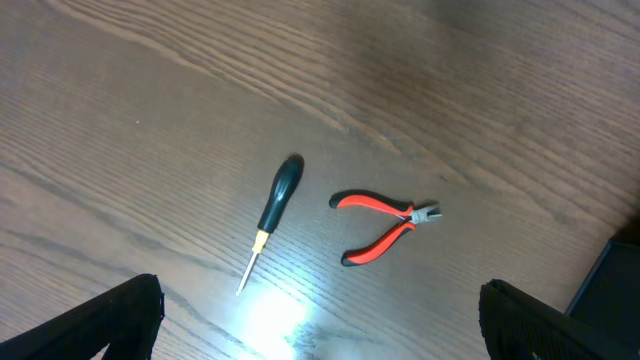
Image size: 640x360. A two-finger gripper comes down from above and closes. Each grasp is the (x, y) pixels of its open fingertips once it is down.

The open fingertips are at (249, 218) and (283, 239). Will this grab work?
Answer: Yes

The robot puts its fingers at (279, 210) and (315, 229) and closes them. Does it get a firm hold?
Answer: No

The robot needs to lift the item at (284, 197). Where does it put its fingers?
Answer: [[259, 199], [293, 216]]

